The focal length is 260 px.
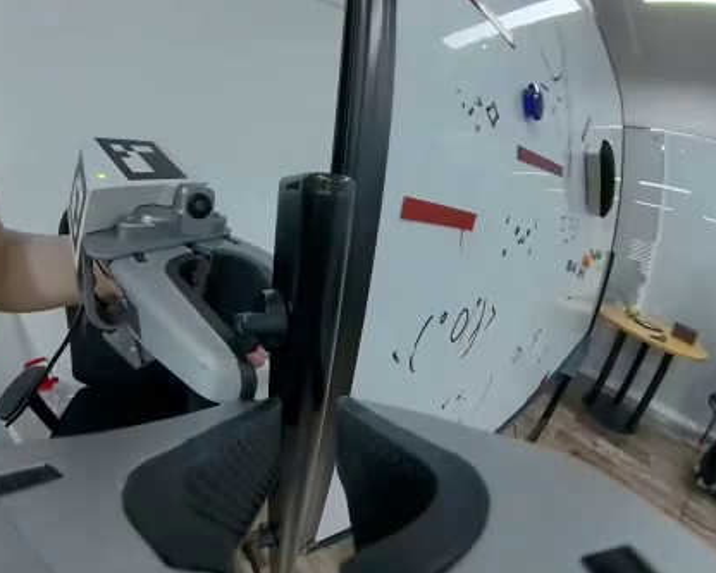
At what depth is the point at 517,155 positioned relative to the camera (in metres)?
0.176

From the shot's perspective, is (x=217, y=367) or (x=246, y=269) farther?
(x=246, y=269)

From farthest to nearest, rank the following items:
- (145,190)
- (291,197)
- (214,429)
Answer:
(145,190) → (291,197) → (214,429)

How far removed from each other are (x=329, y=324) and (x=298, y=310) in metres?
0.013

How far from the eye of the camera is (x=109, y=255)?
91mm

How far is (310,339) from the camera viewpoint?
0.304 feet

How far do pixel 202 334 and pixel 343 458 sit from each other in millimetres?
74

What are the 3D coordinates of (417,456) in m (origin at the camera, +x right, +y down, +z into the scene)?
(0.018, 0.049, 0.069)

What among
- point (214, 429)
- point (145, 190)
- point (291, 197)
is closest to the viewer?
point (214, 429)

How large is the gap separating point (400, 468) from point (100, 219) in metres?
0.179

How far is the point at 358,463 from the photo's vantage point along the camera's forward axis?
3.42 inches

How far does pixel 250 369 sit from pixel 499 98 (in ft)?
0.713

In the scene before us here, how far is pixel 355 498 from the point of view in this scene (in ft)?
0.289

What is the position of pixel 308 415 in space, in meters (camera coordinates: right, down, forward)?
(-0.018, 0.052, 0.098)

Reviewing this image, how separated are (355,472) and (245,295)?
0.114 meters

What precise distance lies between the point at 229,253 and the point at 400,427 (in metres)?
0.132

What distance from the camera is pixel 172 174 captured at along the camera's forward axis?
13.6 cm

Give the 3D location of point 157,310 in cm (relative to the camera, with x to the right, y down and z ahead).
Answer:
(-8.2, 1.1, 8.8)

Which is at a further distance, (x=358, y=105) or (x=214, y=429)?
(x=358, y=105)

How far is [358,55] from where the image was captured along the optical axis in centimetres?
8.0

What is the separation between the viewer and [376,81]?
85 millimetres

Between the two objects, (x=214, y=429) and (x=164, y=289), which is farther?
(x=164, y=289)

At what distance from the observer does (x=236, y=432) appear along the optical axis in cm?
6.8
